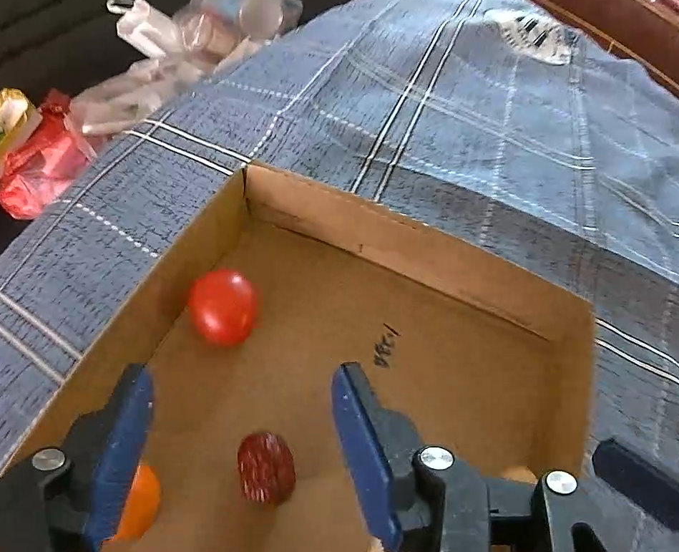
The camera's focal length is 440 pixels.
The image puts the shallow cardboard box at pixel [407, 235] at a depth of 220 mm.
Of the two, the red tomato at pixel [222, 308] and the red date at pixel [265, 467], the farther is the red tomato.
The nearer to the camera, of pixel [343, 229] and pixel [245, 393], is pixel [245, 393].
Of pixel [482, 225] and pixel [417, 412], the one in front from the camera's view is pixel [417, 412].
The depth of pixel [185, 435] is 173 mm.
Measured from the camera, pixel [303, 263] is 232 mm away.
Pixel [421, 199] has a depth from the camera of 275 mm.
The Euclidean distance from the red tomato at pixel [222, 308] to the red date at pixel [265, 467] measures 70 mm.
